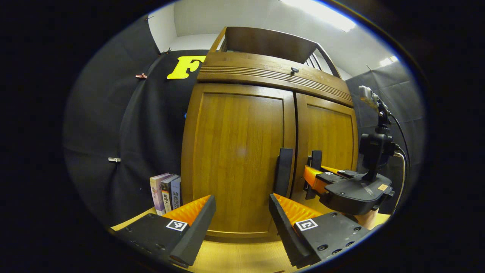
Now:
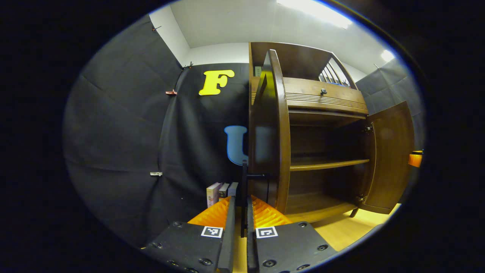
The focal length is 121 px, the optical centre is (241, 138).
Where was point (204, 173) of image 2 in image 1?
[159, 162]
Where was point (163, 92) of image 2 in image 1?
[134, 75]
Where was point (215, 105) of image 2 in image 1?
[179, 90]
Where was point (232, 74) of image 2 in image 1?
[203, 59]
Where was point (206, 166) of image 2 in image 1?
[162, 155]
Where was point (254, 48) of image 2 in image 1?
[230, 32]
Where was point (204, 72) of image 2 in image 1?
[178, 57]
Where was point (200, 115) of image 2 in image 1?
[163, 99]
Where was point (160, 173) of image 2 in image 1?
[118, 159]
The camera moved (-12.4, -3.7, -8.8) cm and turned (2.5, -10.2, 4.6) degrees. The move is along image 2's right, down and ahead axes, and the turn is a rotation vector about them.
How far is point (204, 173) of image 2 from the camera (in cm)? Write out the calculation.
Match in image 1: (159, 162)
Lens distortion: too large to triangulate
Estimated depth ≈ 80.6 cm
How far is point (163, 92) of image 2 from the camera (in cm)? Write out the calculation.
Match in image 1: (134, 75)
Lens distortion: too large to triangulate
Estimated depth ≈ 73.7 cm
